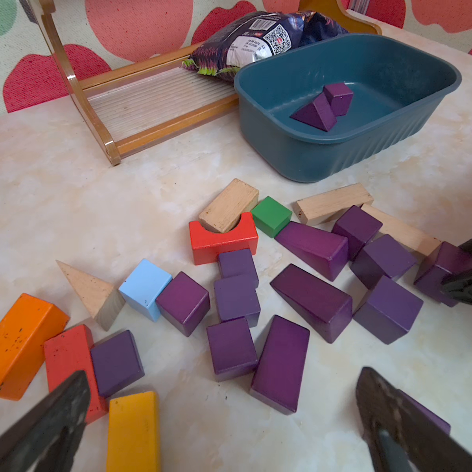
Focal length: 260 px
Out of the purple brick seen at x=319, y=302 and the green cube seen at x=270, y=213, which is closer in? The purple brick.
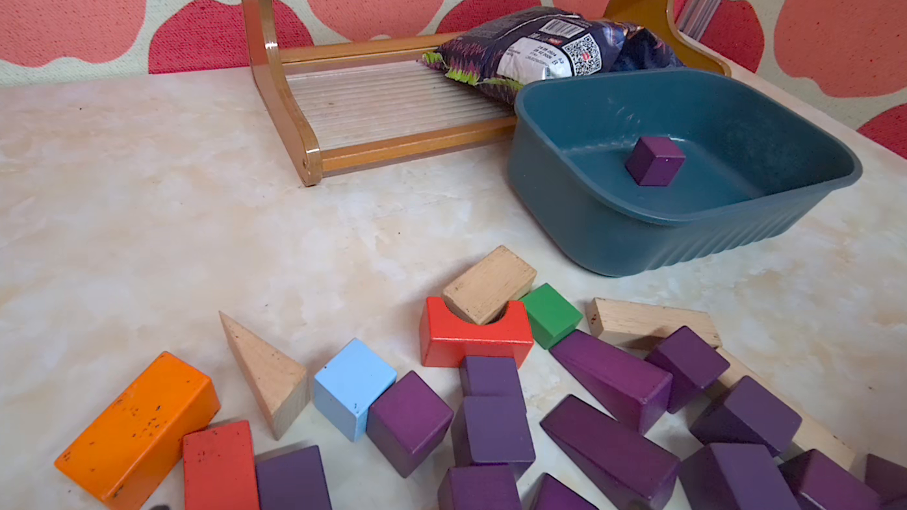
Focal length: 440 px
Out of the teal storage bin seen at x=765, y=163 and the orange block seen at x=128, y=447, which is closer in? The orange block.
